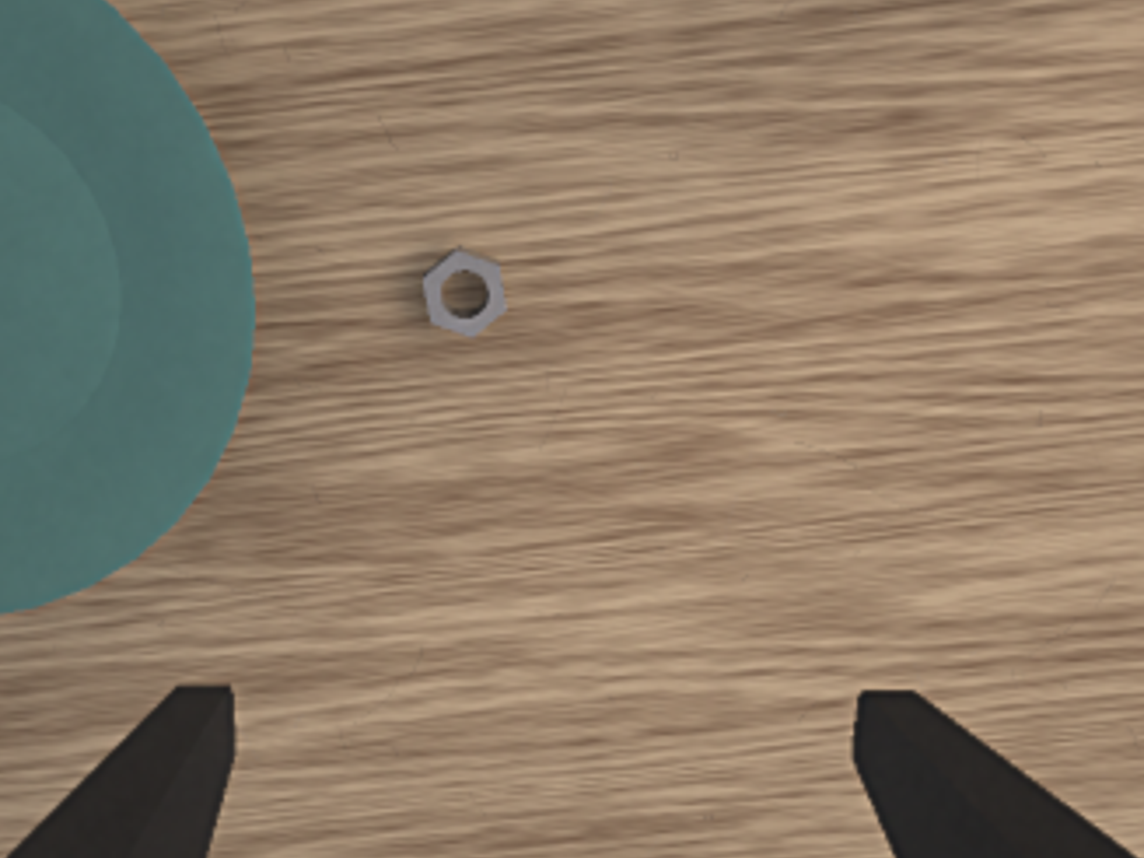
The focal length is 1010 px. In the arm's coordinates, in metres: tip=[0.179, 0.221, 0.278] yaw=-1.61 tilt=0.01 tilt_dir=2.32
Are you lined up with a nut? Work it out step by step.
Nut: pixel (460, 316)
Where the gripper would land: (502, 319)
Offset right in the image ≈ -0.014 m
Offset up in the image ≈ 0.003 m
Image right, in the arm's axes = (cos(yaw), sin(yaw)) = (cos(-1.61), sin(-1.61)) = (-0.039, -0.999)
Image up, in the arm's axes = (-sin(yaw), cos(yaw)) = (0.999, -0.039)
Move = offset right · image right + offset up · image up = -0.014 · (-0.039, -0.999) + 0.003 · (0.999, -0.039) = (0.004, 0.014) m
New position = tip + move = (0.179, 0.221) + (0.004, 0.014) = (0.183, 0.235) m
Distance to move = √(0.004² + 0.014²) = 0.015 m
Lined up (within 0.02 m)? 0.015 < 0.02, so yes
